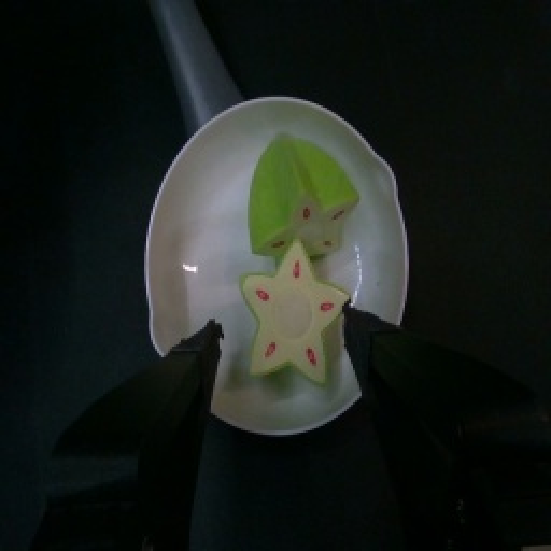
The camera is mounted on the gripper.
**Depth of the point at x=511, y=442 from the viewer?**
2.8 inches

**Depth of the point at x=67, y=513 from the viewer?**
2.7 inches

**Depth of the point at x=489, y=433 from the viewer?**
2.8 inches

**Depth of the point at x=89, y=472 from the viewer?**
2.8 inches

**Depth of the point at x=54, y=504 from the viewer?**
2.7 inches

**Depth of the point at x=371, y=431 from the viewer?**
6.3 inches

